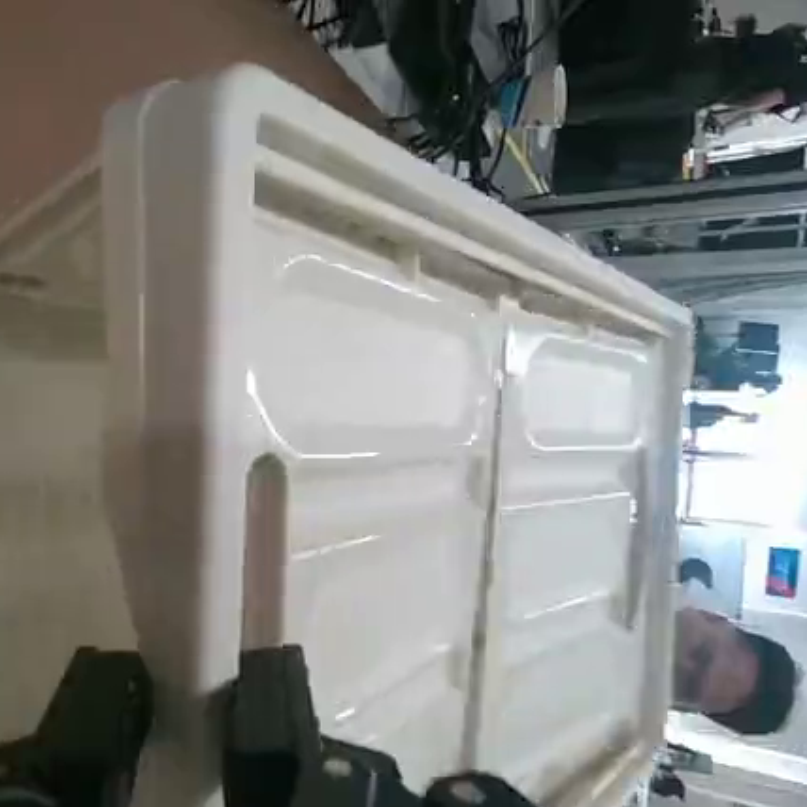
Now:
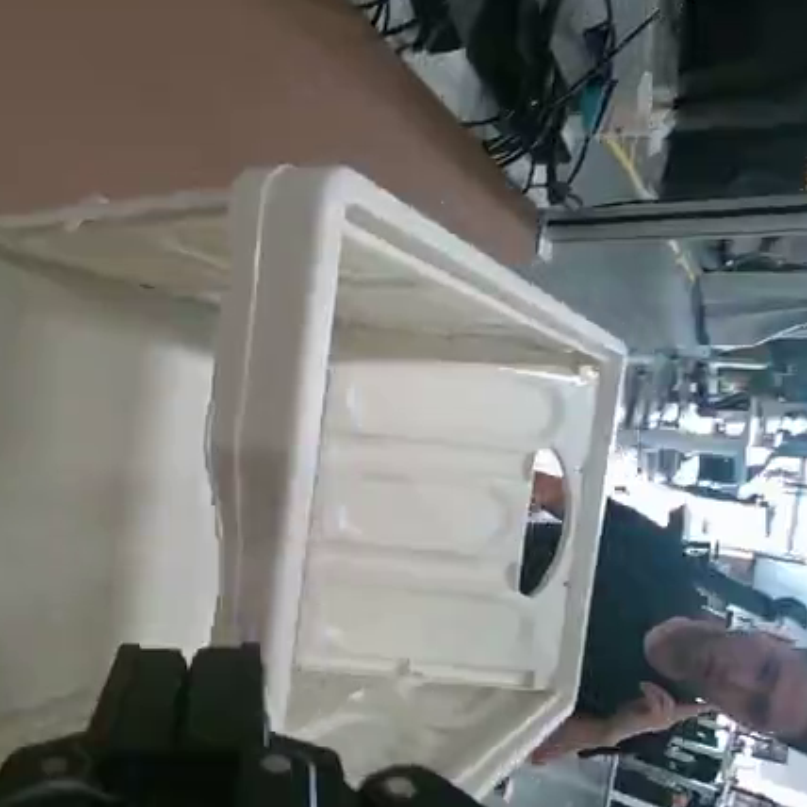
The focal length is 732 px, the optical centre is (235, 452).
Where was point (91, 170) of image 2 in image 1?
[17, 179]
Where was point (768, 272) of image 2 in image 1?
[650, 255]
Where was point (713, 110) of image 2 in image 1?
[596, 106]
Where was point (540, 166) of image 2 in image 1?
[463, 162]
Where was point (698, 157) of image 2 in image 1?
[580, 154]
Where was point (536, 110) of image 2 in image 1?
[458, 104]
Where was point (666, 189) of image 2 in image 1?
[556, 184]
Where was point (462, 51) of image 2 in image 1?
[385, 47]
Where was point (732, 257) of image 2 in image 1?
[618, 243]
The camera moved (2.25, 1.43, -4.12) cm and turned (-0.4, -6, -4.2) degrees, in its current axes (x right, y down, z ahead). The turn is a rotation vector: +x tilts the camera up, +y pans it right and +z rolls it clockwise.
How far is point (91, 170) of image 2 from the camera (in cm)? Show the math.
Same point in image 1: (17, 179)
Lens distortion: small
Corrected for the turn = (17, 179) rotated by (0.4, 6, 4.2) degrees = (118, 168)
Parallax in x = 118 - 91 = 27 px
Pixels from centre = 118 - 235 = -117 px
Depth = (focal length * move right - pixels from centre * move ahead) / parallax = (732 * 2.25 - (-117) * (-4.12)) / 27 = (1647 - 482.04) / 27 = 1164.96 / 27 = 43.1 cm
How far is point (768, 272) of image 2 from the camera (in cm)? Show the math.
Same point in image 1: (650, 255)
Lens distortion: small
Corrected for the turn = (650, 255) rotated by (0.4, 6, 4.2) degrees = (774, 272)
Parallax in x = 774 - 768 = 6 px, too small to triangulate
Depth ~ 565.3 cm
